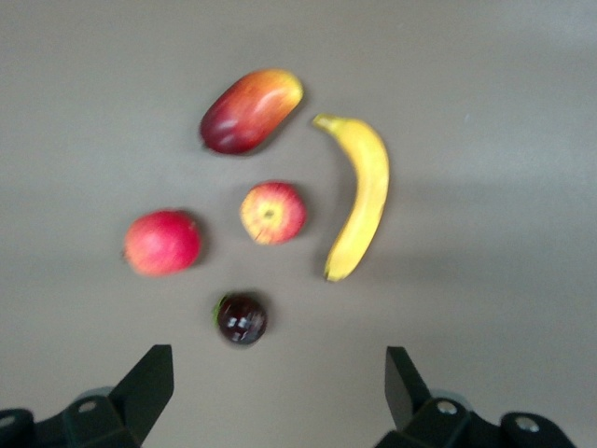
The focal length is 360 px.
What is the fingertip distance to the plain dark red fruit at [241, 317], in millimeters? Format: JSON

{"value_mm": 253}

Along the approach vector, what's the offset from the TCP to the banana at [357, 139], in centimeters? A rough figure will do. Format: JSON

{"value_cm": 24}

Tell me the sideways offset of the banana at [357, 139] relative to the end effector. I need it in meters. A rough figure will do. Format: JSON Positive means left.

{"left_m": -0.07}

